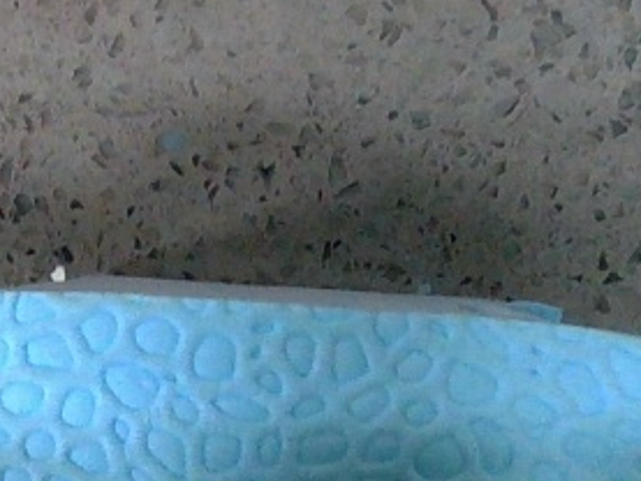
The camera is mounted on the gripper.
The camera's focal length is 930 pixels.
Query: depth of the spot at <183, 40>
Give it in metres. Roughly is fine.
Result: 0.13
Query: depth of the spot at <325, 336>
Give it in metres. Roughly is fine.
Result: 0.07
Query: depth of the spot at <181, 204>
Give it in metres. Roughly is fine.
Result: 0.13
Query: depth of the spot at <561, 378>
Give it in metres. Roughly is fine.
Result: 0.07
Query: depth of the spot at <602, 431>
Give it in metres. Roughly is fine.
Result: 0.07
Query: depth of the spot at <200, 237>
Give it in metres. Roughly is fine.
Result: 0.13
